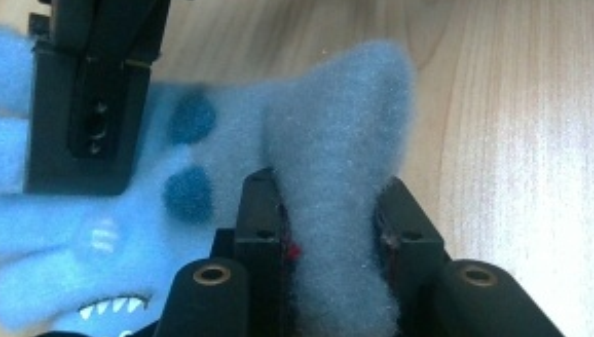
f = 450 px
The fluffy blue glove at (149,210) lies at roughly 3.8 in from the camera.
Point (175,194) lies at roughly 3.8 in from the camera.
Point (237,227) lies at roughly 3.0 in from the camera.
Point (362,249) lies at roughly 3.1 in from the camera.
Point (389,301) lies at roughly 3.0 in from the camera.
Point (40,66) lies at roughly 3.7 in from the camera.
